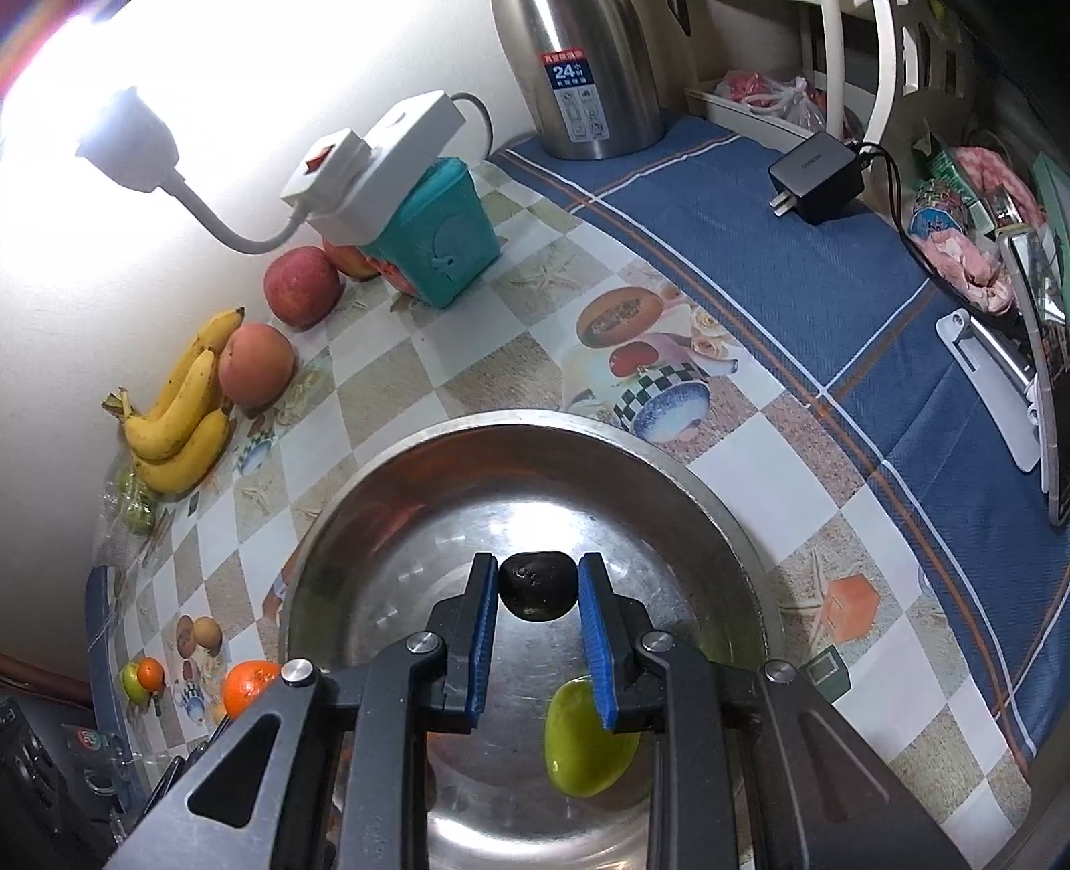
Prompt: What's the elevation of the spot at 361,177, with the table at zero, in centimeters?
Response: 11.6

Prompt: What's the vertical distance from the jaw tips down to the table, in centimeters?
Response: 5.2

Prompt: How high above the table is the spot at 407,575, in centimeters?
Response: 0.0

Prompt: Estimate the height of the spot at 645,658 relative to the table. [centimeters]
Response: 9.2

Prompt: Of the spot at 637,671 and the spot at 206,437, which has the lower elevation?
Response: spot at 206,437

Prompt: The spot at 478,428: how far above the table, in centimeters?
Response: 3.1

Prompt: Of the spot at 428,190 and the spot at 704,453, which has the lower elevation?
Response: spot at 704,453

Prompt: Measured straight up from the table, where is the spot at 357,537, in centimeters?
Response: 1.6

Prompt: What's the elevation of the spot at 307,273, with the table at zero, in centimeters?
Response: 4.3

